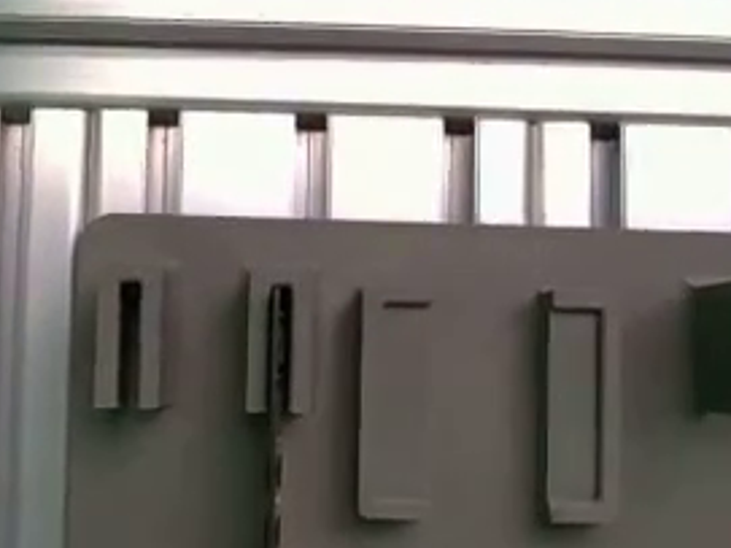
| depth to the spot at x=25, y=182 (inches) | 11.0 |
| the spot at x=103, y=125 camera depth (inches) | 11.1 |
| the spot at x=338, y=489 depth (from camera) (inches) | 10.8 |
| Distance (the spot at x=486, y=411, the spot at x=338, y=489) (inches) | 1.7 |
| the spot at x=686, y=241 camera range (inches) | 11.5 |
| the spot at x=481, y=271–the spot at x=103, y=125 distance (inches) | 4.2 |
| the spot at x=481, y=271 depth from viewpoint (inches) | 11.1 |
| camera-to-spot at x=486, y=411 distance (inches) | 11.0 |
